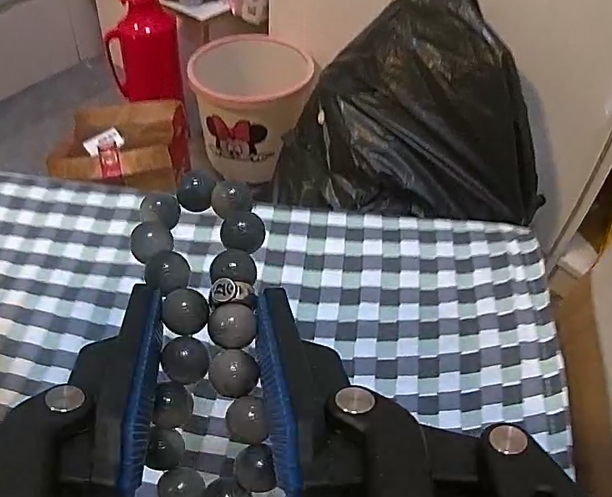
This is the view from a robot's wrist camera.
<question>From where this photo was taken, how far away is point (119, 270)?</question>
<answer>25.8 centimeters</answer>
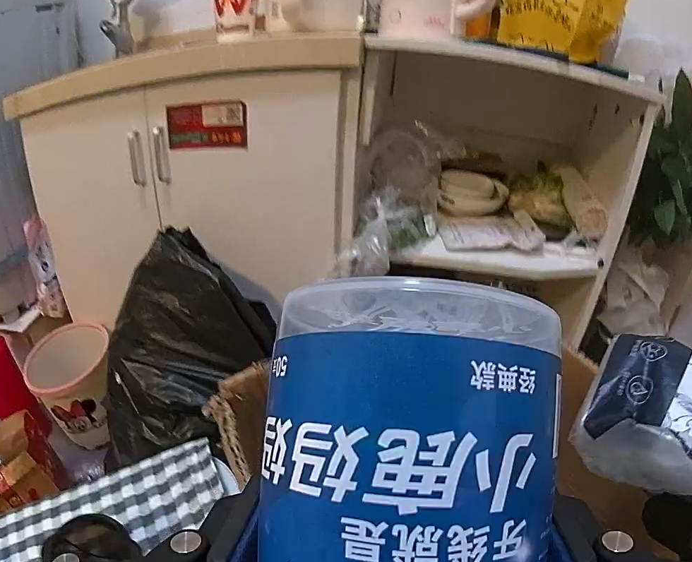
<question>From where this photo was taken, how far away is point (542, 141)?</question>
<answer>93.5 centimeters</answer>
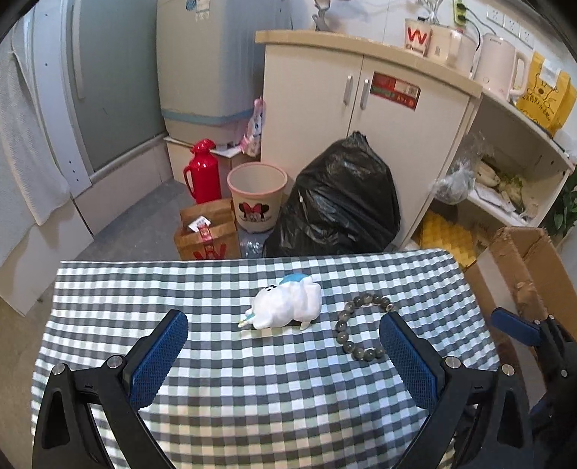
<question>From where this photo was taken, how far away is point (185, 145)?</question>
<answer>98.7 centimeters</answer>
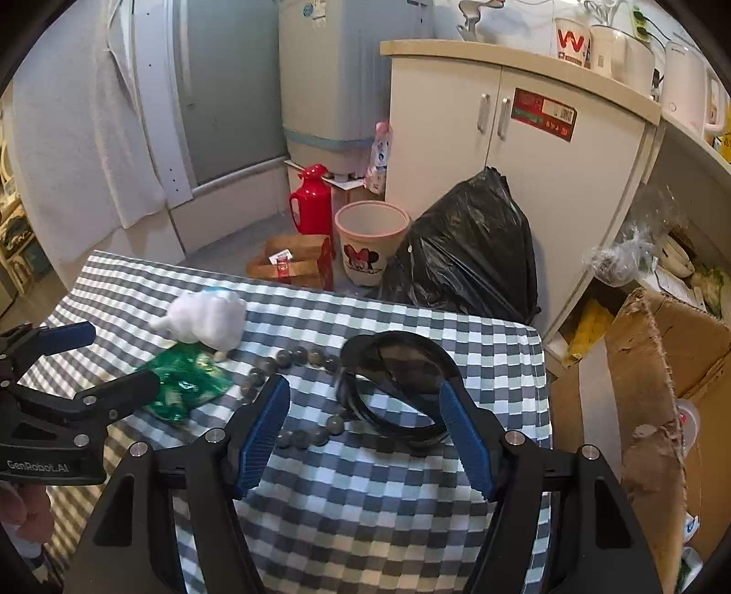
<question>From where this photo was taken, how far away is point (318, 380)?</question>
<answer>18.5 centimeters</answer>
